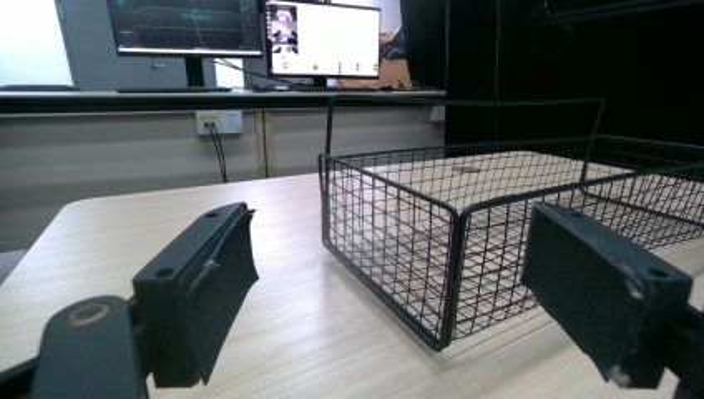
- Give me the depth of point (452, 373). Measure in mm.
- Roughly 181 millimeters.
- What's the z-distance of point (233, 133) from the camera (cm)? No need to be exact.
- The depth is 106 centimeters.
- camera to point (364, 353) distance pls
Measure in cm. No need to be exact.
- Looks like 19 centimeters.
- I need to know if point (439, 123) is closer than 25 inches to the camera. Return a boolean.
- False
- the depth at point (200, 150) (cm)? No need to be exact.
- That's 105 centimeters.
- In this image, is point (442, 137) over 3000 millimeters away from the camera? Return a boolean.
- False
